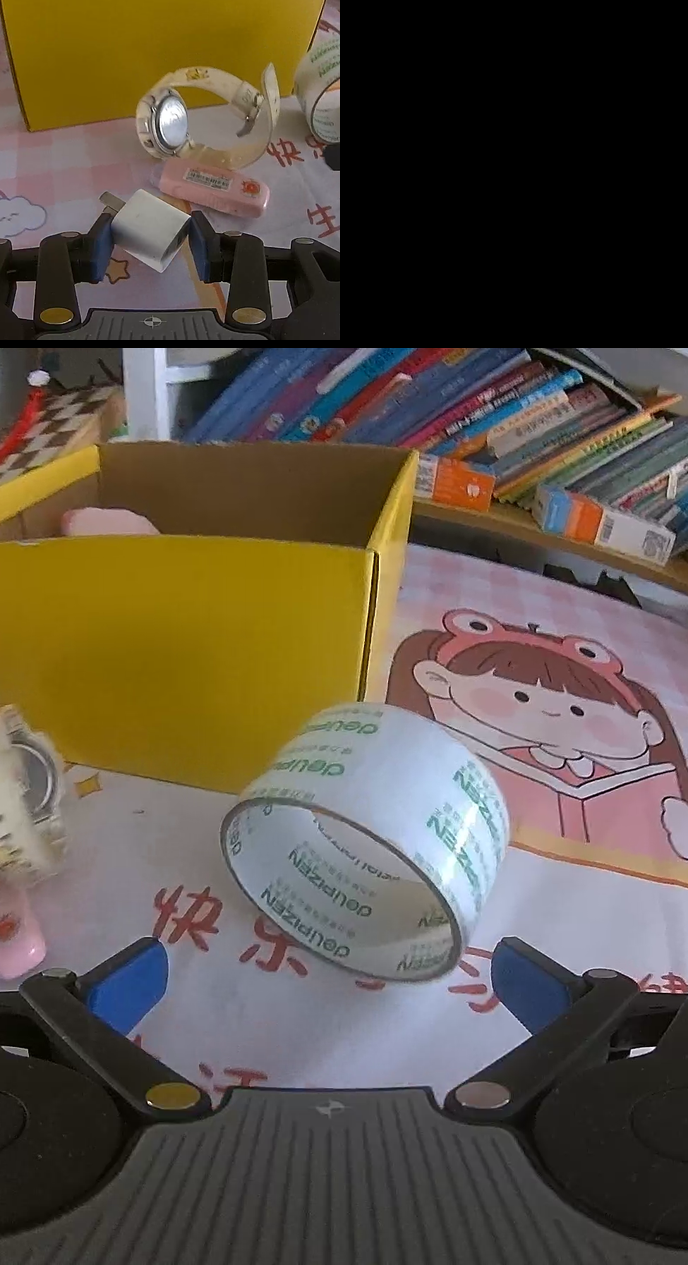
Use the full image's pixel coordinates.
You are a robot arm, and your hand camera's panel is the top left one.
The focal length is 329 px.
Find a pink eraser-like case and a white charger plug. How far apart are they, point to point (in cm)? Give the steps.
Pink eraser-like case: pixel (213, 187), depth ≈ 19.1 cm
White charger plug: pixel (151, 232), depth ≈ 13.0 cm
Gap in the image plane ≈ 3.7 cm
Depth gap = 19.1 − 13.0 = 6.1 cm
Distance = √(gap in the image plane² + depth gap²) = √(3.7² + 6.1²) = 7.1 cm
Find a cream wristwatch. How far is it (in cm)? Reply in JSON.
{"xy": [198, 119], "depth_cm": 25.9}
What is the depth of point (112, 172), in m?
0.217
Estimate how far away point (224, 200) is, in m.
0.186
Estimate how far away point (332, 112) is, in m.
0.277
